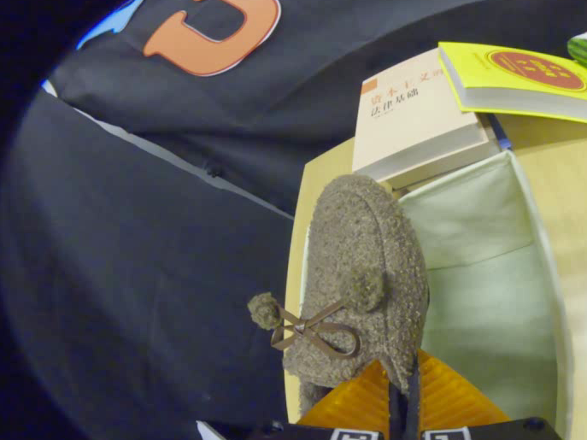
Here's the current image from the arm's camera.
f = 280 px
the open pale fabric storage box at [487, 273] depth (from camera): 24.2 cm.
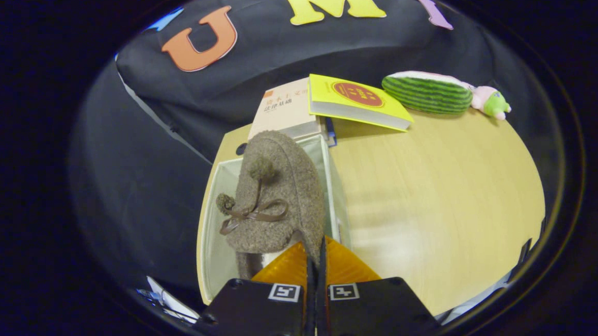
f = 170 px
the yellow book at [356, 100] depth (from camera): 33.0 cm.
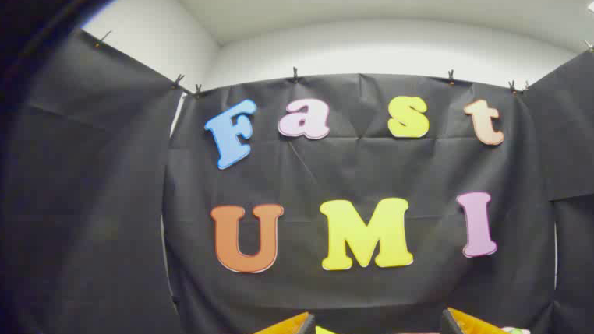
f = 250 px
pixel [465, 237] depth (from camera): 77.0 cm.
